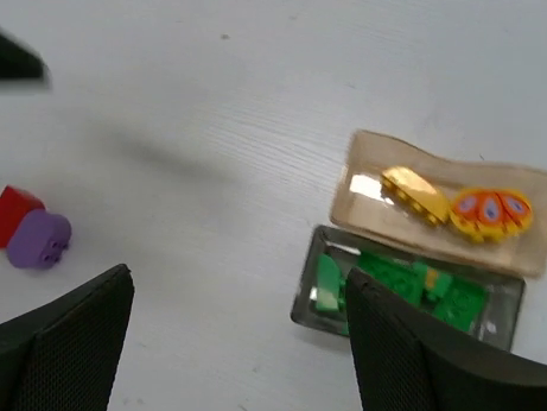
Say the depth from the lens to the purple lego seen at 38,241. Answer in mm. 461 mm
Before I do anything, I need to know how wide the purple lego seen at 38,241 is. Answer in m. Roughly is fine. 0.05 m
